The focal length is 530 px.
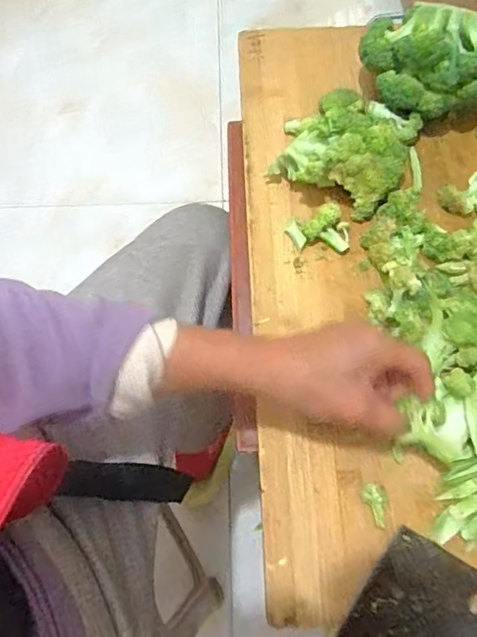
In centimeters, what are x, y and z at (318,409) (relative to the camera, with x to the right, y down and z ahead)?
(5.4, 6.1, 36.5)

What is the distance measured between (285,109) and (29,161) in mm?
779

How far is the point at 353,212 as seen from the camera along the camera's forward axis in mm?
511

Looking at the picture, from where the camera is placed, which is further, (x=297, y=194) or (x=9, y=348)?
(x=297, y=194)

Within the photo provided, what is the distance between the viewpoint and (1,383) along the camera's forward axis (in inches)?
12.08

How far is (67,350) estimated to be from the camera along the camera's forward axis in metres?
0.320

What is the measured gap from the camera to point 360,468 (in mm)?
456

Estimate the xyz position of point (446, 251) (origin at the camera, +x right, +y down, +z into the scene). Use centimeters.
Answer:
(18.9, -6.1, 48.9)

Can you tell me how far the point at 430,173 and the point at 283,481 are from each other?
333 mm

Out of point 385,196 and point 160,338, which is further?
point 385,196

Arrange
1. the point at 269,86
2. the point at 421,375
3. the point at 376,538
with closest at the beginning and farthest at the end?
1. the point at 421,375
2. the point at 376,538
3. the point at 269,86

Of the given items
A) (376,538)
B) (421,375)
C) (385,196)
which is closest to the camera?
(421,375)

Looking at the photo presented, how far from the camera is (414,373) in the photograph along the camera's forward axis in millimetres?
388

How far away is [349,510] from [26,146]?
1.047 meters

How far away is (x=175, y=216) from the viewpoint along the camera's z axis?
1.848 ft

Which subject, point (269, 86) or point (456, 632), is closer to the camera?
point (456, 632)

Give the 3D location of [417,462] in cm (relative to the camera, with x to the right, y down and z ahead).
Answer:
(14.9, 11.9, 45.7)

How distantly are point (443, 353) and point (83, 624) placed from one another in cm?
33.9

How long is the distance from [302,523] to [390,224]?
0.883 feet

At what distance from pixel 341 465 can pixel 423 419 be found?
86 mm

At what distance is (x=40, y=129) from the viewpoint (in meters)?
1.152

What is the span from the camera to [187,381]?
13.95 inches

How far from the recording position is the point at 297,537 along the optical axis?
17.26 inches
